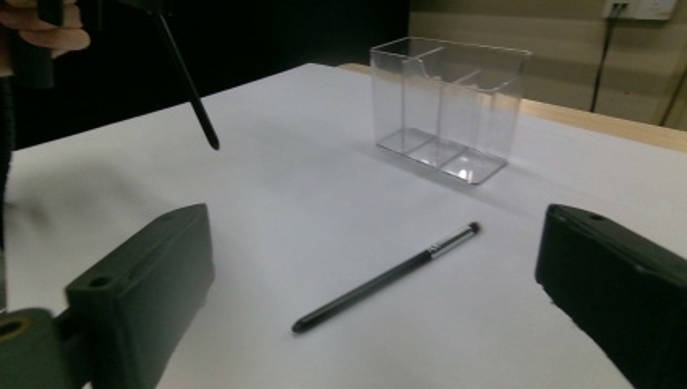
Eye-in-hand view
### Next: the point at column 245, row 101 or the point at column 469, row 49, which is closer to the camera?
point at column 469, row 49

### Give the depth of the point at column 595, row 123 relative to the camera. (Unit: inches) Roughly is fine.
17

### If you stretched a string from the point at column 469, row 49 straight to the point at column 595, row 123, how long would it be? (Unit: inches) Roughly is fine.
9

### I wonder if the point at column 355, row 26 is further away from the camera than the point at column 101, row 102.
yep

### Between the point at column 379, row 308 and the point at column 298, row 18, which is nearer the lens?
point at column 379, row 308

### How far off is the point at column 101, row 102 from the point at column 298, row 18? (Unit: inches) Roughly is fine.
22

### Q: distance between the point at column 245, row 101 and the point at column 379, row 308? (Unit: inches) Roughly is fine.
17

